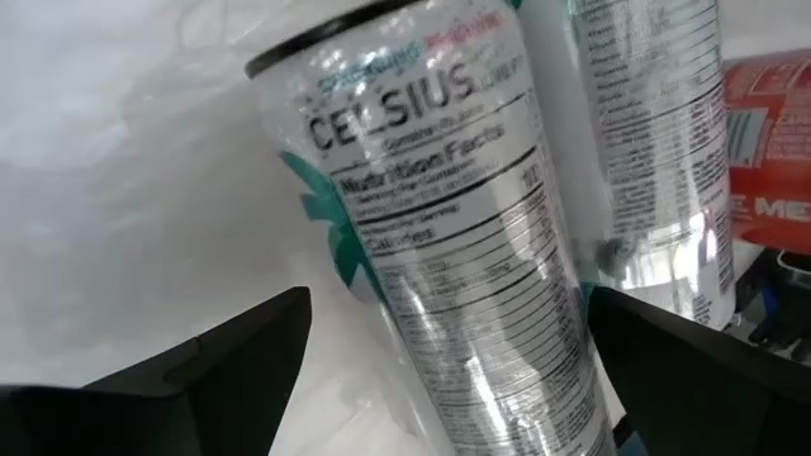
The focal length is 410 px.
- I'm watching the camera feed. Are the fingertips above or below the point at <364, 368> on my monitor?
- above
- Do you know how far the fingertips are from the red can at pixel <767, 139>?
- 10.8 centimetres
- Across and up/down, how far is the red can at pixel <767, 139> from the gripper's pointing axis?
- right by 9.7 centimetres, up by 4.0 centimetres
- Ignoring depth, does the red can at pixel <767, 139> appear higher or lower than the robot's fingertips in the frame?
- higher
